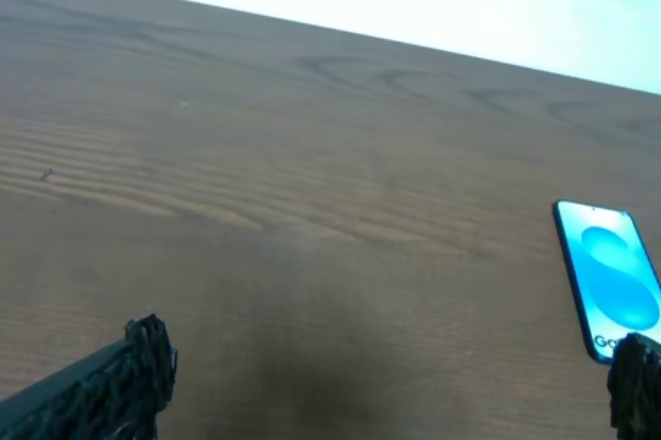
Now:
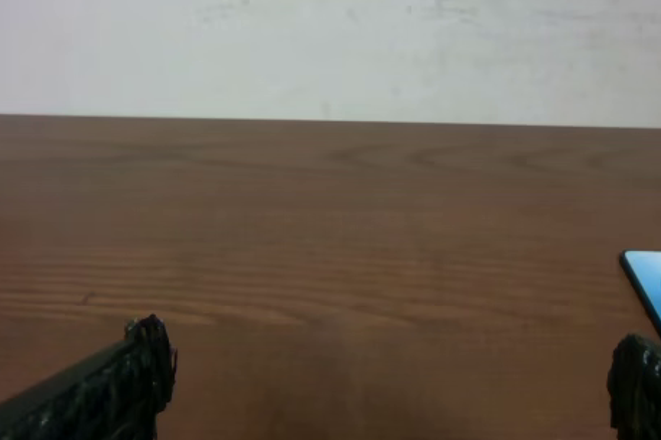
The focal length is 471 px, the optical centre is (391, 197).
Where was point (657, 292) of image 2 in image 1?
[577, 241]
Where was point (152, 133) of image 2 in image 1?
[112, 5]
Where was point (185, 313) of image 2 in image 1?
[147, 203]
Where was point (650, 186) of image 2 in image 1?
[595, 143]
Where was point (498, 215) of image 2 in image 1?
[454, 150]
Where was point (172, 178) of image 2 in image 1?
[135, 60]
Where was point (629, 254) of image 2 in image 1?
[562, 204]
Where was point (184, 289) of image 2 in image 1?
[146, 179]
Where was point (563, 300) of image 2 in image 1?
[496, 237]
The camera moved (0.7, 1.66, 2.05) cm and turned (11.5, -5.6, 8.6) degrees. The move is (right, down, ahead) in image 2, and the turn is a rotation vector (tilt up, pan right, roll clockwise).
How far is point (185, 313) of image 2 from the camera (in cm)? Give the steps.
Same point in image 1: (147, 203)
Lens distortion: small
Without the rotation = (147, 203) rotated by (-11.5, 5.6, -8.6) degrees = (207, 329)
Disparity in x = 207 − 185 = 22 px
Pixels from centre = 207 − 391 = -184 px
Depth = (focal length × move right − pixels from centre × move ahead) ÷ disparity = (471 × 0.7 − (-184) × 2.05) ÷ 22 = (329.7 − (-377.2)) ÷ 22 = 706.9 ÷ 22 = 32.1 cm
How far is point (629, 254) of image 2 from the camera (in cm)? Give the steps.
Same point in image 1: (562, 204)
Lens distortion: small
Without the rotation = (562, 204) rotated by (-11.5, 5.6, -8.6) degrees = (626, 271)
Disparity in y = 271 − 254 = 17 px
Pixels from centre = 271 − 197 = 74 px
Depth = (focal length × move down − pixels from centre × move ahead) ÷ disparity = (471 × 1.66 − 74 × 2.05) ÷ 17 = (781.86 − 151.7) ÷ 17 = 630.16 ÷ 17 = 37.1 cm
